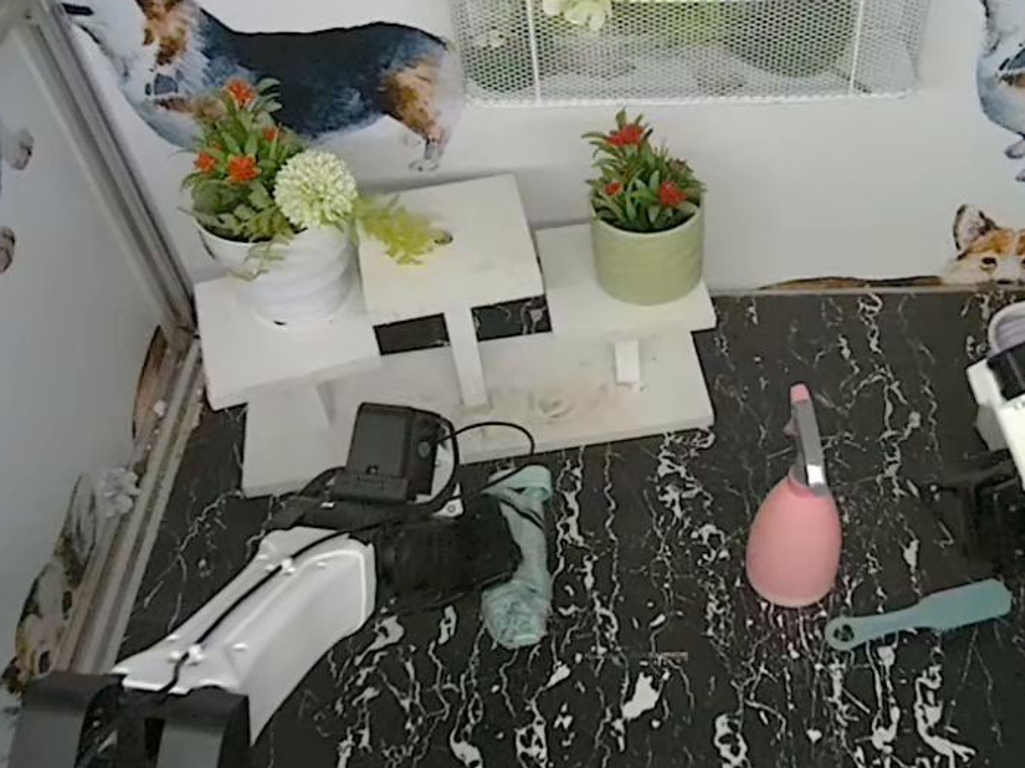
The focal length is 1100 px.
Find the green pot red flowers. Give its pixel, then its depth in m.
(647, 206), 0.926 m
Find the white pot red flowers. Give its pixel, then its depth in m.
(284, 224), 0.899 m
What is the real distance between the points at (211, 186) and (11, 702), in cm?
47.7
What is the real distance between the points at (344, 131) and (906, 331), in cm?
63.3
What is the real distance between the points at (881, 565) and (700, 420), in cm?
23.6
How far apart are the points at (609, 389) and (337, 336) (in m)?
0.284
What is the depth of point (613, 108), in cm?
93.6
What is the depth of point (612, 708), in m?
0.933
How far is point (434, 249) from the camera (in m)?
0.946
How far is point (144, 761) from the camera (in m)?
0.494
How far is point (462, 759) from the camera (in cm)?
90.4
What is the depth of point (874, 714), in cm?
93.2
